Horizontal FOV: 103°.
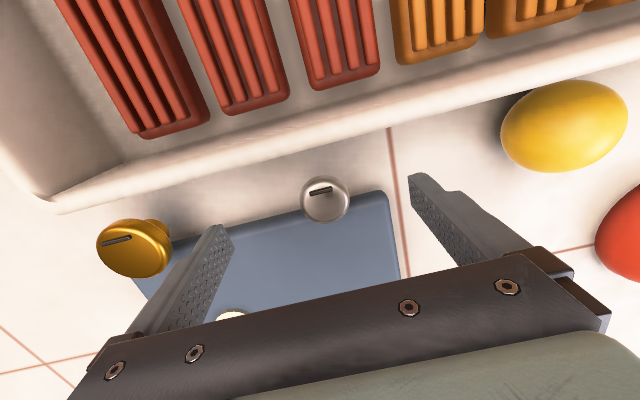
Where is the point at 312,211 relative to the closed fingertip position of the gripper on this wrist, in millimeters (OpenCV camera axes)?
(-2, -1, 7)

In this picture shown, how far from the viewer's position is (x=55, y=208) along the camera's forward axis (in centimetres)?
12.2

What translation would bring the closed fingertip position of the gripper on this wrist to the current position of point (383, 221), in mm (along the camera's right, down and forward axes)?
(50, 8, 40)

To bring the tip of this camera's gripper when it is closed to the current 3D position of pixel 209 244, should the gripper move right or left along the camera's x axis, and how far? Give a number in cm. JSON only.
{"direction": "left", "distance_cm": 5.6}

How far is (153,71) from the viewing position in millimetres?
132

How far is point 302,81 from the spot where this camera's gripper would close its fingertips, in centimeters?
8.2

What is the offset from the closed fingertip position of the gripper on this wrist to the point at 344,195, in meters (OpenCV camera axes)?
(0.017, -0.011, 0.003)

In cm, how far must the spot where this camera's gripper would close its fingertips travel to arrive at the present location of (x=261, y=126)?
6.2

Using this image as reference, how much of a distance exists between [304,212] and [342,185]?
2.9cm

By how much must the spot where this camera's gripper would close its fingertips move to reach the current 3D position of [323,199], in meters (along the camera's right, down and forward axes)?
(0.004, -0.009, 0.004)

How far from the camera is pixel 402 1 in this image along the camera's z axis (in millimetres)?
124

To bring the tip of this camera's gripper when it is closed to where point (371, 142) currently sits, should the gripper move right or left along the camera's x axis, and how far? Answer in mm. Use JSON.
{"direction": "right", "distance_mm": 39}

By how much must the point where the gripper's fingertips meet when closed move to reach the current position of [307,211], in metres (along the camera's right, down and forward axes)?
(-0.006, -0.001, 0.007)

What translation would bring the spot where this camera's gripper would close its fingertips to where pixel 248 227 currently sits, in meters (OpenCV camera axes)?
(-0.053, 0.013, 0.044)

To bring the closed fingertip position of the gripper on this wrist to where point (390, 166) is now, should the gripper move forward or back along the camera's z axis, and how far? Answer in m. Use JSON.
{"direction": "forward", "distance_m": 0.040}

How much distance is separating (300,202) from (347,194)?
29mm

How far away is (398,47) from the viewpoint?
0.139 meters

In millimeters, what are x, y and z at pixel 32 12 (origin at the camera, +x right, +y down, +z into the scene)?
(-153, -99, 135)

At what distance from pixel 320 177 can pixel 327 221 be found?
1.15 inches

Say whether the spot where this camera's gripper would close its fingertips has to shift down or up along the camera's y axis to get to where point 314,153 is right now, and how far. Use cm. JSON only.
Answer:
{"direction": "up", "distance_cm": 4.2}
